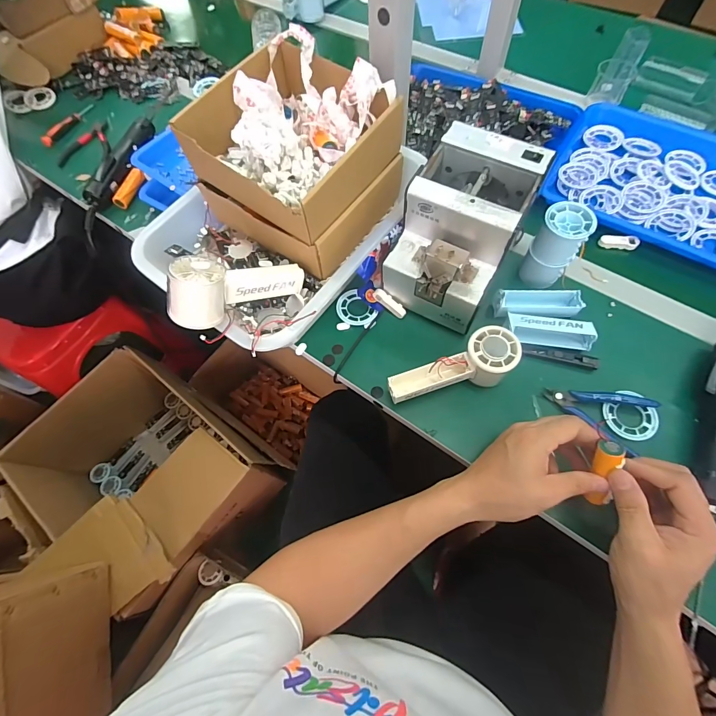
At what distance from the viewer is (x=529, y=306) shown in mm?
510

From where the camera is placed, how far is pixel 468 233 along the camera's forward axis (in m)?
0.41

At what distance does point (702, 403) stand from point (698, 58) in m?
0.73

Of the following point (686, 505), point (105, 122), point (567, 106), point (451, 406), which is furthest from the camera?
point (105, 122)

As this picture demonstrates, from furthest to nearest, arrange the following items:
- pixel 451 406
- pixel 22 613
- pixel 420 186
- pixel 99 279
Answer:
pixel 99 279 → pixel 22 613 → pixel 451 406 → pixel 420 186

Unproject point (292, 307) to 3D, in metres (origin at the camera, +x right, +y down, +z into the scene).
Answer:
(-0.084, -0.065, 0.476)

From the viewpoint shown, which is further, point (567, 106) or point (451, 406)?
point (567, 106)

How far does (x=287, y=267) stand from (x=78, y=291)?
2.159 feet

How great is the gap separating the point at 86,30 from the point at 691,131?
1.16 meters

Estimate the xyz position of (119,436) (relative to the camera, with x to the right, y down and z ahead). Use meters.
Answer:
(-0.736, 0.242, 1.152)

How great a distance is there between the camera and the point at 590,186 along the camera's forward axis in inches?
22.63

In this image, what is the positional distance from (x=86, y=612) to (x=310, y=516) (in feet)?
1.40

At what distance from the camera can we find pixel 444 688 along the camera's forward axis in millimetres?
351

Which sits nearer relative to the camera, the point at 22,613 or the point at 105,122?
the point at 22,613

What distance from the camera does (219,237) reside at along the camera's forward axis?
51.2 cm

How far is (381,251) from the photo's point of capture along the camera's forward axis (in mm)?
476

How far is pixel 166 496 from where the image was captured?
2.795ft

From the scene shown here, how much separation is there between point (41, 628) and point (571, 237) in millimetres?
916

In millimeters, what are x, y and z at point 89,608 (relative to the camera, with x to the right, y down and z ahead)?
(-468, 436, 648)

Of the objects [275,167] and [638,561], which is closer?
[638,561]

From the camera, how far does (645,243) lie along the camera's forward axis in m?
0.53

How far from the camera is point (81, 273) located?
0.80m

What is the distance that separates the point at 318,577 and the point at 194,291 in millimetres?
327
